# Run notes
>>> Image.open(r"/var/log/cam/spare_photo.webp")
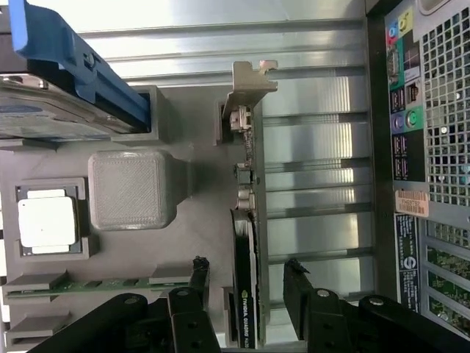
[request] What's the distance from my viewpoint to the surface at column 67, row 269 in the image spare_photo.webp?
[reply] ~23.7 cm
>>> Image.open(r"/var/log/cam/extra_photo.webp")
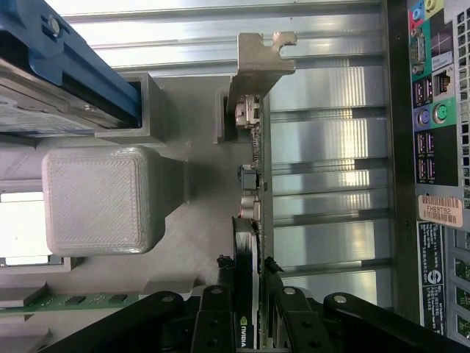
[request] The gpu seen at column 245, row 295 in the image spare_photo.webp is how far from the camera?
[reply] ~16.9 cm
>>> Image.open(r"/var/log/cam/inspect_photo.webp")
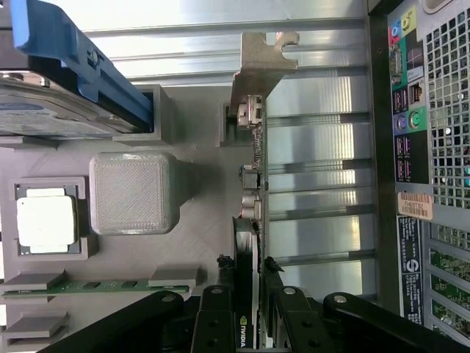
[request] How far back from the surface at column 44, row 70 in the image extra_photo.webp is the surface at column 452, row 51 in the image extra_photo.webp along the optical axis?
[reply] ~8.3 cm
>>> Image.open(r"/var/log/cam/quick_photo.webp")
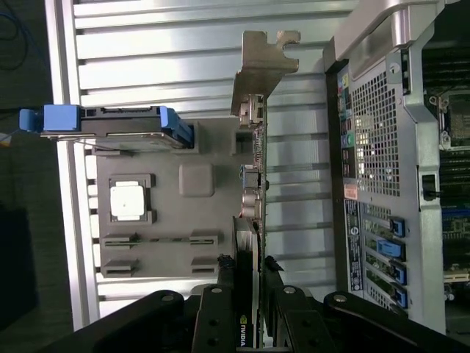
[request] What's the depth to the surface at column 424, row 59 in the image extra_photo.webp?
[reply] ~18.8 cm
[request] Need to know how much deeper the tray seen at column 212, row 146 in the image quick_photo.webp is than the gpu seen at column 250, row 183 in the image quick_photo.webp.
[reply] ~23.3 cm
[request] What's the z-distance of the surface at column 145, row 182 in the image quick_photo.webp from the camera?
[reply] ~36.9 cm
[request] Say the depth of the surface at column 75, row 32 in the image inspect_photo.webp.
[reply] ~9.4 cm
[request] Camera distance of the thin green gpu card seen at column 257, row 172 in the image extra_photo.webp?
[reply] ~14.2 cm
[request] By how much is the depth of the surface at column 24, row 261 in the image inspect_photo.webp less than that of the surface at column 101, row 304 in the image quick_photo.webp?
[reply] 17.2 cm
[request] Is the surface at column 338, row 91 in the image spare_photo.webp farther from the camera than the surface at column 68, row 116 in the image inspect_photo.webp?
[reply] Yes
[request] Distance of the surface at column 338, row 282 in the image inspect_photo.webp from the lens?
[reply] ~25.2 cm
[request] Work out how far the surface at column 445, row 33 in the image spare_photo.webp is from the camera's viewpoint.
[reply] ~17.2 cm
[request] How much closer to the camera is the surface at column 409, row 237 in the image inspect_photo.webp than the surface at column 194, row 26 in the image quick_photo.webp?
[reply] 14.6 cm
